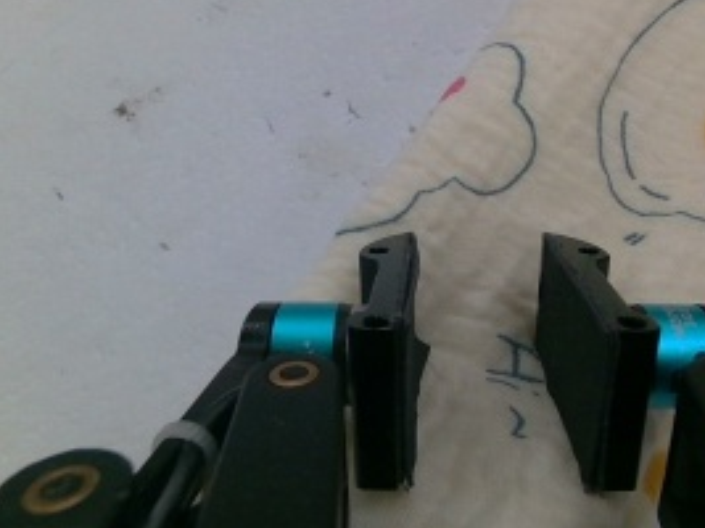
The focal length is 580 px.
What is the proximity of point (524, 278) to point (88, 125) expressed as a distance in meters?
0.118

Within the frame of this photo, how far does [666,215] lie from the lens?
10.8 cm

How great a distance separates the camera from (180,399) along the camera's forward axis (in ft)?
0.390

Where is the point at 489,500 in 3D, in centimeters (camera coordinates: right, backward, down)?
(2.1, -8.6, 3.6)

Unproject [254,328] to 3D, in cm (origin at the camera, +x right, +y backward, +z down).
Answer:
(-1.3, -8.4, 0.9)

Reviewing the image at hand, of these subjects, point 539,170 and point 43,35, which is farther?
point 43,35

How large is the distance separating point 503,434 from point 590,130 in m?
0.074

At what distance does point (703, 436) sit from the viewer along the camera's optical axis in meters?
0.059

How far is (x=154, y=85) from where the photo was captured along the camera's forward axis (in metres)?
0.159

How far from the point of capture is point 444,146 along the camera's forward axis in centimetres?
12.4

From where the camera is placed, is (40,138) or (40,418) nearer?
(40,418)

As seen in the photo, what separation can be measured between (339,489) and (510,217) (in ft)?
0.240

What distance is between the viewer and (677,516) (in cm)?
6.7

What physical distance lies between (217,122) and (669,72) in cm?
11.5

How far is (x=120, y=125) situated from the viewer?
154 millimetres

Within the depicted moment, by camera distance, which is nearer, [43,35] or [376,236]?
[376,236]

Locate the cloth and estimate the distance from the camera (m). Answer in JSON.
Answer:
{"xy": [600, 138], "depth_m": 0.123}

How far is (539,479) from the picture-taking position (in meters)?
0.086
